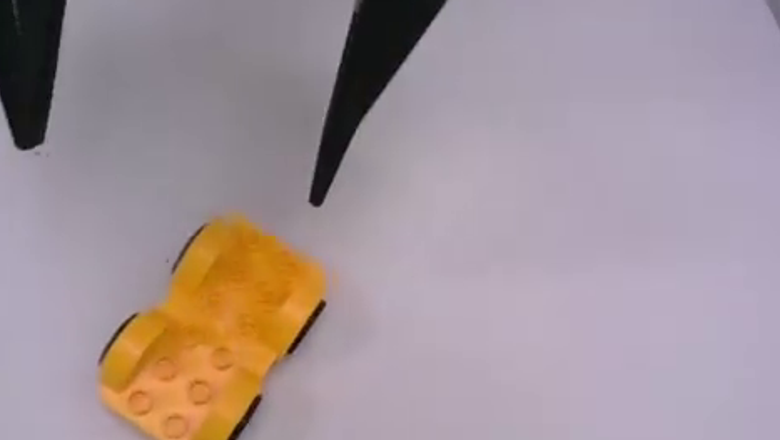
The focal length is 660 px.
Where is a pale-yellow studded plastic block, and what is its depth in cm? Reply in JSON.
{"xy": [189, 363], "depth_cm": 25.4}
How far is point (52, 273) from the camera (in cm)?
27.5
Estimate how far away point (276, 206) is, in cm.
30.3
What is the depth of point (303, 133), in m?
0.32
